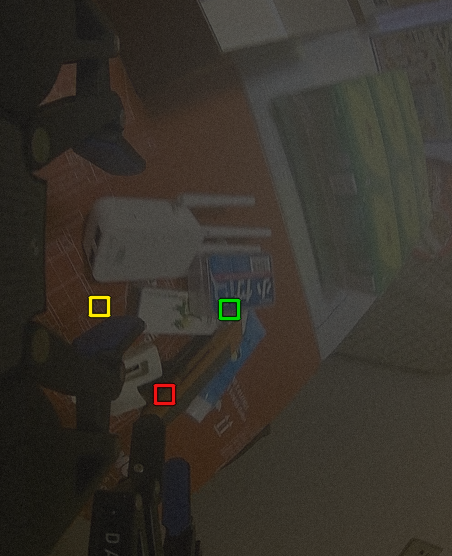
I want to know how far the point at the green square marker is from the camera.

~298 mm.

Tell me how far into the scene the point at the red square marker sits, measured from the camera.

~308 mm.

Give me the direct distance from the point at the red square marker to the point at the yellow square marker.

~103 mm.

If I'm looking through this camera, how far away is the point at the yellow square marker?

~281 mm.

